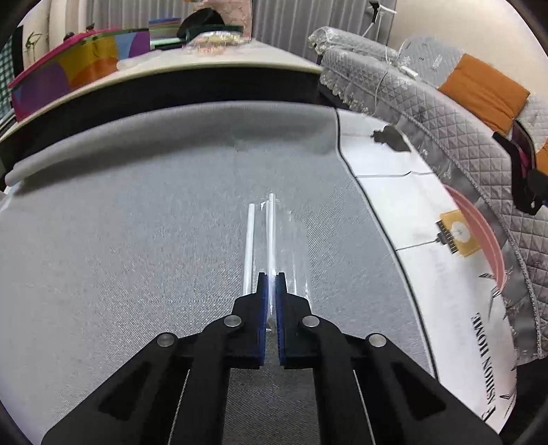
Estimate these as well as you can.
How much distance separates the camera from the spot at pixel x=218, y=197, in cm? about 18.4 cm
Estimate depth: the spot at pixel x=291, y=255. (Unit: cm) about 15.5 cm
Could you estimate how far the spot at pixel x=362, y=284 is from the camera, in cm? about 14.5 cm
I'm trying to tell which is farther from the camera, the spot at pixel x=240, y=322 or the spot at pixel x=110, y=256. the spot at pixel x=110, y=256
